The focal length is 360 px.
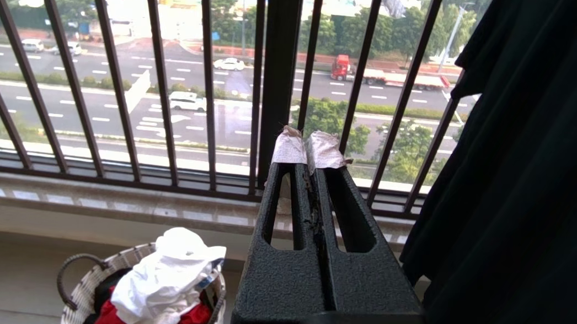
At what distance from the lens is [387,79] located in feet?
2.93

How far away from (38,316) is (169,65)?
0.95 metres

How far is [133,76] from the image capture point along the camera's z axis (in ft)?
3.22

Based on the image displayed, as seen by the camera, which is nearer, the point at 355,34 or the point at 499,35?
the point at 499,35

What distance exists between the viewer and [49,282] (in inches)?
49.57

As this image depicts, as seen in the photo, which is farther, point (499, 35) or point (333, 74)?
point (333, 74)

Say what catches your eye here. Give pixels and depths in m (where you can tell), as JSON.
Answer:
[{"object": "black shirt", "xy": [532, 148]}, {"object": "white garment", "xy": [163, 281], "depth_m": 0.794}, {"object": "laundry basket", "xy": [80, 302], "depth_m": 0.885}]

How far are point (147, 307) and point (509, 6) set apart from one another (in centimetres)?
84.3

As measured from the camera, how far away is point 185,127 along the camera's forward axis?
42.72 inches

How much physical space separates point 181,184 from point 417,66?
0.80 metres

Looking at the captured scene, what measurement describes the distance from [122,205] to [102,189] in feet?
0.40

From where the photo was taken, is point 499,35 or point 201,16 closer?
point 499,35

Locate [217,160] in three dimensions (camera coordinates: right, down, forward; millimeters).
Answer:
(-227, -5, 1133)

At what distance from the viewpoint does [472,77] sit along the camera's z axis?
55.3cm

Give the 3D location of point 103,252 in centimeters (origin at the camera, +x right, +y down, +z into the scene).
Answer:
(-70.8, 34.6, 135.5)

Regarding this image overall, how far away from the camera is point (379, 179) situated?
1.09 m

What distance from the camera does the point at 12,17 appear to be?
34.85 inches

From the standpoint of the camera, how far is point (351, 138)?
3.415 ft
